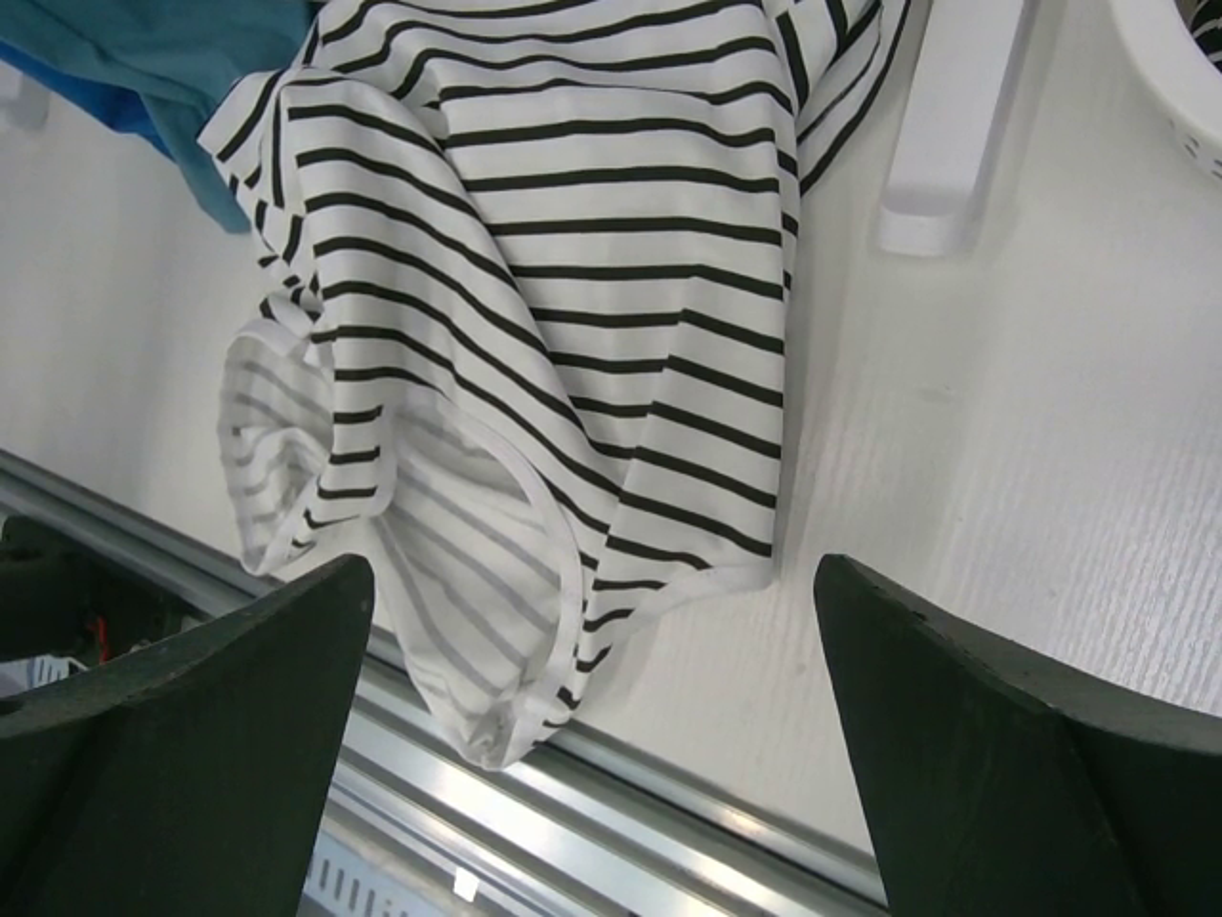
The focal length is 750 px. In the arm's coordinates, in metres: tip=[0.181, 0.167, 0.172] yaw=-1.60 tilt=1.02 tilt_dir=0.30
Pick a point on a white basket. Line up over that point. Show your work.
White basket: pixel (1186, 85)
Where the gripper would land: (787, 540)
Gap right in the picture ≈ 0.114 m
Gap up in the picture ≈ 0.109 m
Picture right, in the arm's axes = (cos(yaw), sin(yaw)) = (cos(-1.60), sin(-1.60)) = (-0.029, -1.000)
Picture up, in the arm's axes = (-sin(yaw), cos(yaw)) = (1.000, -0.029)
Move = gap right × picture right + gap up × picture up = 0.114 × (-0.029, -1.000) + 0.109 × (1.000, -0.029) = (0.106, -0.117) m
New position = tip + move = (0.181, 0.167) + (0.106, -0.117) = (0.287, 0.050) m
Length of the move = √(0.106² + (-0.117)²) = 0.158 m
Already lined up (within 0.02 m)? 0.158 ≥ 0.02, so no
